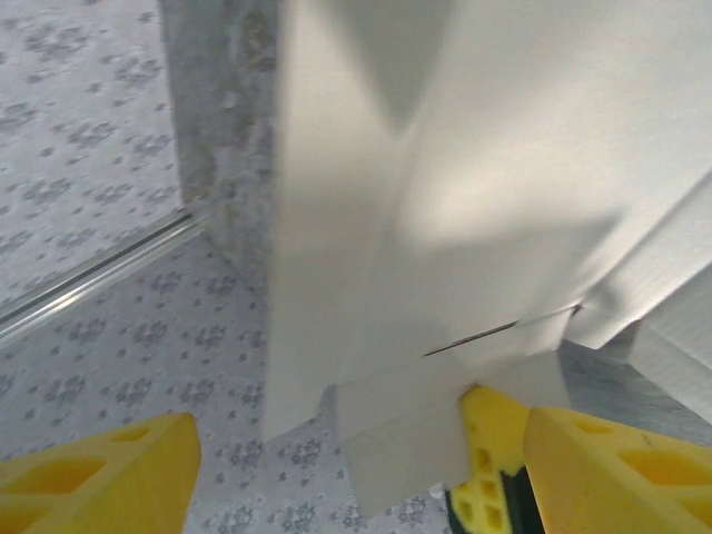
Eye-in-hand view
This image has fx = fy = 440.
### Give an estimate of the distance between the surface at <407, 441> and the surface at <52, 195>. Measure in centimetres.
About 51.6 cm, straight-line.

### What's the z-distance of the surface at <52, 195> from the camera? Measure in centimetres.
Roughly 50.1 cm from the viewpoint.

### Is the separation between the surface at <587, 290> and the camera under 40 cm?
Yes.

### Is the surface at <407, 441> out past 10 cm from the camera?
Yes.

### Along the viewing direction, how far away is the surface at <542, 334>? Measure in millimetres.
I'd estimate 215 mm.

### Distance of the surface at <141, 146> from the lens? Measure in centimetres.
Estimated at 54.2 cm.

